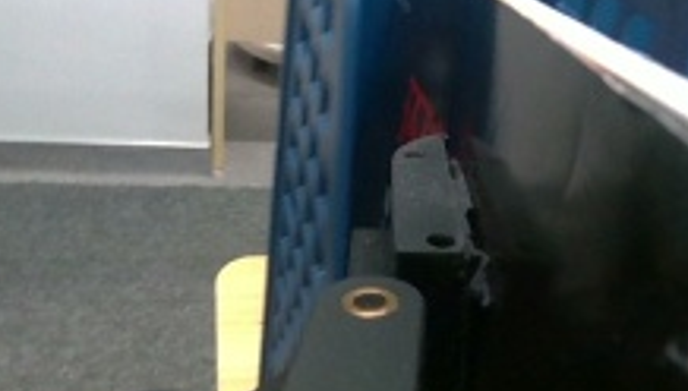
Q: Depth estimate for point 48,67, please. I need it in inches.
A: 56.3 in.
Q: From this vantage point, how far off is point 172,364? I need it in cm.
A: 116.2 cm.
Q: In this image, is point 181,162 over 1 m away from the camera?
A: Yes.
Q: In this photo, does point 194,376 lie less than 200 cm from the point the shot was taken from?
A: Yes.
